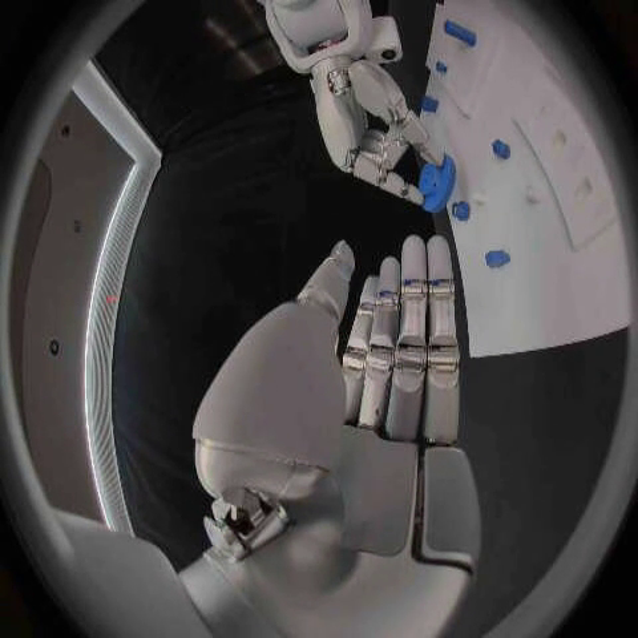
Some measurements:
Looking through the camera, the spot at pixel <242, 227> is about 71.5cm away.
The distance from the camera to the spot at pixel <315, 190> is 68.9cm.
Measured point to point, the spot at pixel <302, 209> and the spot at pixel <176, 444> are 96.6cm apart.
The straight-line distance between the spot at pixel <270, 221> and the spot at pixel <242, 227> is 13.3cm.
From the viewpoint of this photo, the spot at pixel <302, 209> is 68.3cm away.
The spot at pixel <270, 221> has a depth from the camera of 70.6cm.
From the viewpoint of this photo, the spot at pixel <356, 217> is 63.0cm away.
